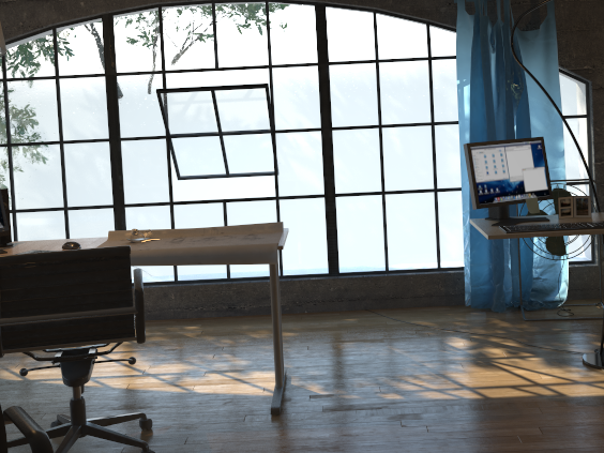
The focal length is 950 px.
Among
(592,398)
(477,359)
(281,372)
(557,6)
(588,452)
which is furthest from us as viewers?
(557,6)

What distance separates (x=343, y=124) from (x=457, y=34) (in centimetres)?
1267

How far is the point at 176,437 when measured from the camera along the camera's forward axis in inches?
158

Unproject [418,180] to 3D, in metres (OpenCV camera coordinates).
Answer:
(2.09, -0.83, 16.96)

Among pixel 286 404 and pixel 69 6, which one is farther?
pixel 69 6

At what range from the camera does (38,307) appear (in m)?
3.58

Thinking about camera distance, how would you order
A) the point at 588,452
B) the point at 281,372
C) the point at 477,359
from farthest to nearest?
the point at 477,359, the point at 281,372, the point at 588,452

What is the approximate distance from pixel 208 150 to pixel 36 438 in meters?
17.6

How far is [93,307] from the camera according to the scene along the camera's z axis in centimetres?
361

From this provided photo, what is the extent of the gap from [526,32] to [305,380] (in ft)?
8.27

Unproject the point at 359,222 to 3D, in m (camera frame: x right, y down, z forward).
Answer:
(1.04, -0.08, 17.20)

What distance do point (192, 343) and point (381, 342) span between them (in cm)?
109

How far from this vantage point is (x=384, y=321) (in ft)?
18.9

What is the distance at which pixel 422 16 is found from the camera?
19.1ft

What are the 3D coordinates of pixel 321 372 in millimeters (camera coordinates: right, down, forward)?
(101, 724, 4808)

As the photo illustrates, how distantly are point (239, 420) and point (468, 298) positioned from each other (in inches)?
87.2

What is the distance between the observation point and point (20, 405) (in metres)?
4.57

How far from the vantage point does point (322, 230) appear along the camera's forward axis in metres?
17.5

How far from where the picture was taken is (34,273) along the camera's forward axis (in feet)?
11.7

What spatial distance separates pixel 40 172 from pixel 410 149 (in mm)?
8731

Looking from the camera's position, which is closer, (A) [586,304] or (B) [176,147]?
(A) [586,304]

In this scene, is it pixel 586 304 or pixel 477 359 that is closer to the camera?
pixel 477 359

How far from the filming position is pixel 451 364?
15.8 feet
